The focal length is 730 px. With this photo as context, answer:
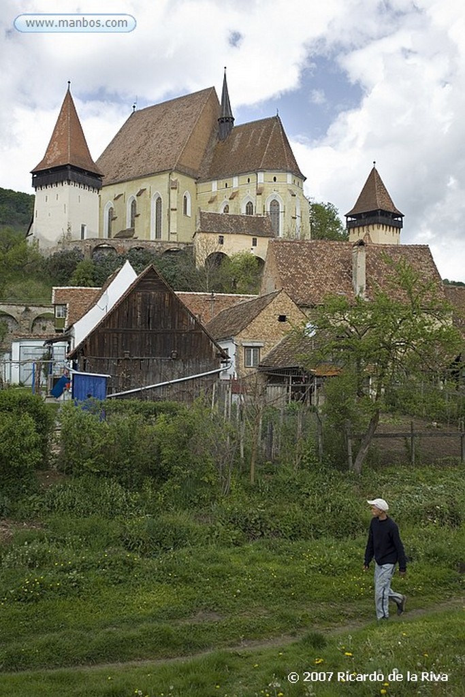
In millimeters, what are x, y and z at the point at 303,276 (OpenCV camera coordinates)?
(3508, -3525, 36031)

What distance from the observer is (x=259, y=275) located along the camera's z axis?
57.2 metres

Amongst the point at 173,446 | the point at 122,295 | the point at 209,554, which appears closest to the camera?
the point at 209,554

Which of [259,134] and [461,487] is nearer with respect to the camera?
[461,487]

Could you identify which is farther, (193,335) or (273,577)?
(193,335)

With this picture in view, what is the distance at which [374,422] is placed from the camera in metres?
17.2

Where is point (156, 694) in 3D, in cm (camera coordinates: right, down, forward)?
(-74, 338, 716)

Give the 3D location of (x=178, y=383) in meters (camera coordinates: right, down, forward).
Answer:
(-1.70, 1.11, 23.27)

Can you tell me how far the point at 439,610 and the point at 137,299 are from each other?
15533 mm

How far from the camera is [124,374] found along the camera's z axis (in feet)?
75.6

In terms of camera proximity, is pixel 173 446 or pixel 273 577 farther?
pixel 173 446

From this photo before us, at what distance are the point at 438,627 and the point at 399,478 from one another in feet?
29.1

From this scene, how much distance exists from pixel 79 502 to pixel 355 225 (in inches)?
2624

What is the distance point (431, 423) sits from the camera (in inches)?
878

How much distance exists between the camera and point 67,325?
101 feet

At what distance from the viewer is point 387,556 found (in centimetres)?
912

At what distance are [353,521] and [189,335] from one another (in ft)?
36.6

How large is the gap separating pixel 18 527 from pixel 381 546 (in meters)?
6.72

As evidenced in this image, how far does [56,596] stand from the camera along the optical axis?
1016 centimetres

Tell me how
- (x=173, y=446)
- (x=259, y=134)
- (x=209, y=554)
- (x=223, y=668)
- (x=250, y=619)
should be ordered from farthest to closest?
(x=259, y=134), (x=173, y=446), (x=209, y=554), (x=250, y=619), (x=223, y=668)

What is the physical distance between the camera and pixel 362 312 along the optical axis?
1772 centimetres

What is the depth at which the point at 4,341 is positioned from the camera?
4212cm

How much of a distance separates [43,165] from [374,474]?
60.9 m
